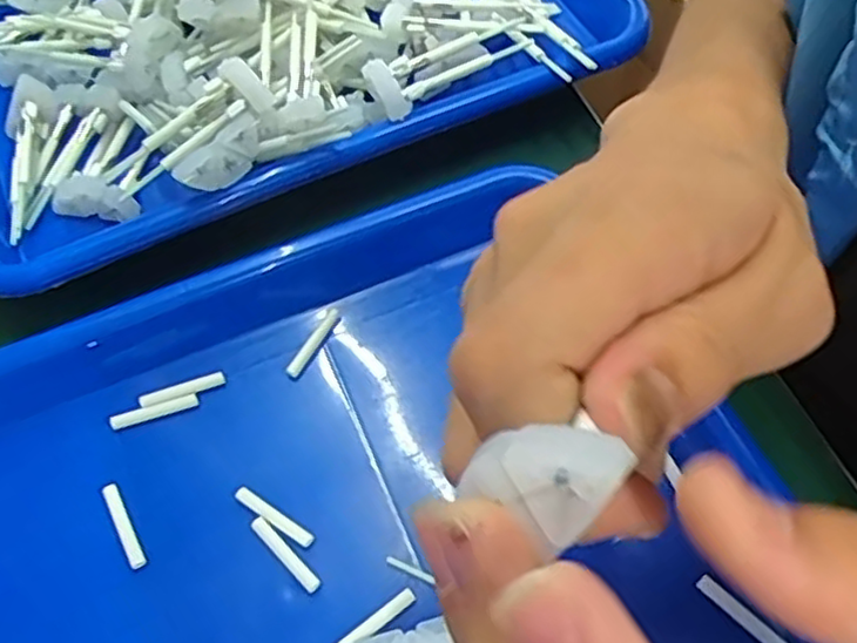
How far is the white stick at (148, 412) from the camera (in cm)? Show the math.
Edges: (109, 425), (198, 398)
Actual size ≈ 3.7 cm
Apparent size = √((198 - 109)² + (425 - 398)²) = 93 px
Focal length ≈ 780 px
Depth = focal length × actual size / apparent size = 780 × 3.7 / 93 = 31.0 cm
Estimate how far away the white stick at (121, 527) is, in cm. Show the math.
Edges: (106, 484), (140, 569)
Actual size ≈ 3.3 cm
Apparent size = √((140 - 106)² + (569 - 484)²) = 92 px
Depth = focal length × actual size / apparent size = 780 × 3.3 / 92 = 28.0 cm
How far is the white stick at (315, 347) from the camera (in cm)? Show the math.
Edges: (337, 309), (289, 378)
Actual size ≈ 3.5 cm
Apparent size = √((337 - 289)² + (378 - 309)²) = 84 px
Depth = focal length × actual size / apparent size = 780 × 3.5 / 84 = 32.5 cm
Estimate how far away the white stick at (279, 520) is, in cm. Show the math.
Edges: (237, 490), (312, 543)
Actual size ≈ 3.4 cm
Apparent size = √((312 - 237)² + (543 - 490)²) = 92 px
Depth = focal length × actual size / apparent size = 780 × 3.4 / 92 = 28.8 cm
